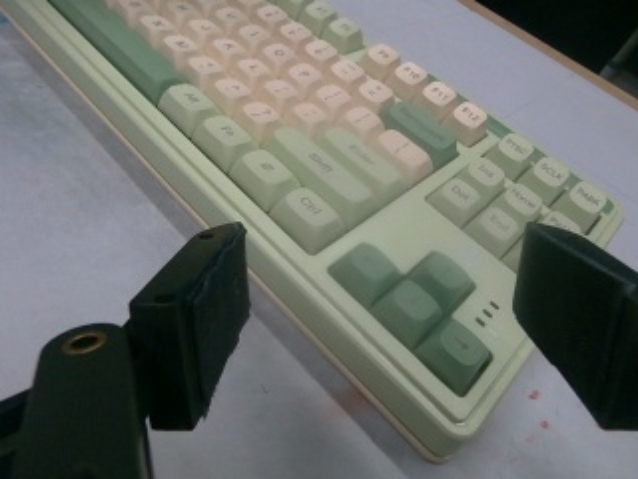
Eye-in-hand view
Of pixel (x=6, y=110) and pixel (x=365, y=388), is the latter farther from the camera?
Nope
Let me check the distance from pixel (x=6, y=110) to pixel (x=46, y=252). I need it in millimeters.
Approx. 80 mm
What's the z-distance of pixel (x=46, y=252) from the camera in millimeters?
Approx. 152 mm
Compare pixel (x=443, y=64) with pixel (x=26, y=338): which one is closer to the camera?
Pixel (x=26, y=338)
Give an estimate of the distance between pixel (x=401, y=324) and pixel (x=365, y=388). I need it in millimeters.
Approx. 24 mm
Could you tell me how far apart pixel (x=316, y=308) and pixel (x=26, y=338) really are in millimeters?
Approx. 85 mm
